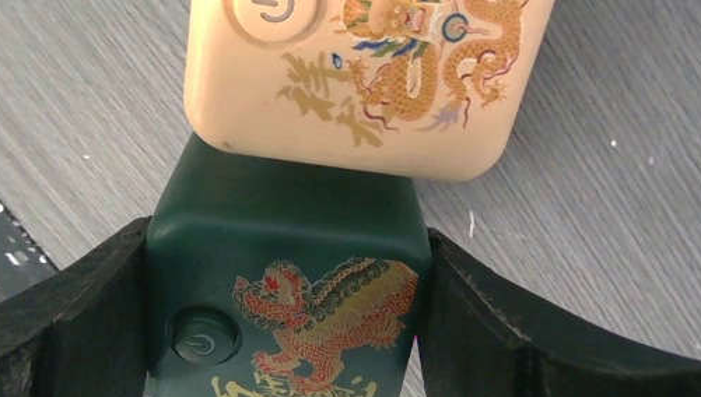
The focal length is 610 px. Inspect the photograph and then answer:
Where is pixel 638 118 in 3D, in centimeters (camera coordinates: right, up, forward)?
(8.3, 2.3, 18.0)

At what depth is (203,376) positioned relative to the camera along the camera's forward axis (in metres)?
0.127

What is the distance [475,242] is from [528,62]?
4.77 inches

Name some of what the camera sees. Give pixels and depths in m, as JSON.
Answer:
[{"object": "dark green cube plug", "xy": [288, 318], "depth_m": 0.120}]

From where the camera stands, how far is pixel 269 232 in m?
0.111

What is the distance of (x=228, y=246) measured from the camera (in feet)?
0.368

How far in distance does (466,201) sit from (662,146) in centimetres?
5.9

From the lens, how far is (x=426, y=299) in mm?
122

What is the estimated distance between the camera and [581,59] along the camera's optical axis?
0.577ft

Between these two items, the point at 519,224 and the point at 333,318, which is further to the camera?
the point at 519,224

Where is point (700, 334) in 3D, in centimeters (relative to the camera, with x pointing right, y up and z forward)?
(11.3, -4.4, 20.9)

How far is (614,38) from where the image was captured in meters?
0.171

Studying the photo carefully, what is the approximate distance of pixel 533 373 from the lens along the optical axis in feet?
0.230

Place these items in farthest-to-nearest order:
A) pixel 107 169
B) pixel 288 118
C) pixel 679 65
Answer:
pixel 107 169, pixel 679 65, pixel 288 118

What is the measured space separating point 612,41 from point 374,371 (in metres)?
0.113

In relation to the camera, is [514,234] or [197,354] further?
[514,234]

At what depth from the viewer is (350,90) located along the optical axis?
9.9cm
